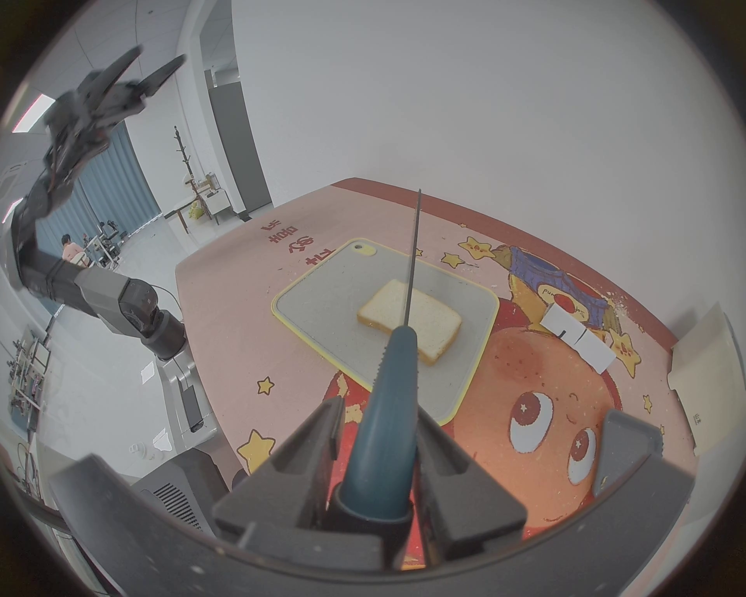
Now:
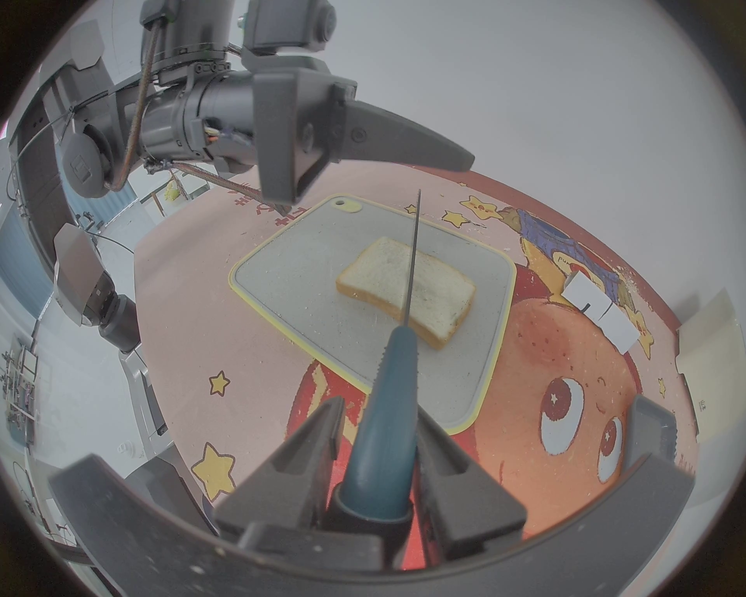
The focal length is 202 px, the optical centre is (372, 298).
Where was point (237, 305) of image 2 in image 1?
[279, 328]
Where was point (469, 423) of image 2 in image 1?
[447, 420]
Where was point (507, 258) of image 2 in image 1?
[492, 294]
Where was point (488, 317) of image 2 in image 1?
[470, 343]
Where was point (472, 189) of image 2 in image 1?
[471, 229]
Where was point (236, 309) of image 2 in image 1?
[278, 331]
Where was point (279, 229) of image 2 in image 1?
[310, 268]
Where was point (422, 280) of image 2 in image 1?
[419, 315]
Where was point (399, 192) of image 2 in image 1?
[407, 236]
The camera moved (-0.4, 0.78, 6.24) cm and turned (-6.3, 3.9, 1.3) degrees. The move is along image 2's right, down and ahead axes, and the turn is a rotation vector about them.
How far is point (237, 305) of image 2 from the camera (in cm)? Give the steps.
In image 1: (279, 328)
Lens distortion: too large to triangulate
Estimated depth ≈ 17.0 cm
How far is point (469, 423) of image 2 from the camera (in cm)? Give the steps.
In image 1: (447, 420)
Lens distortion: too large to triangulate
Estimated depth ≈ 11.2 cm
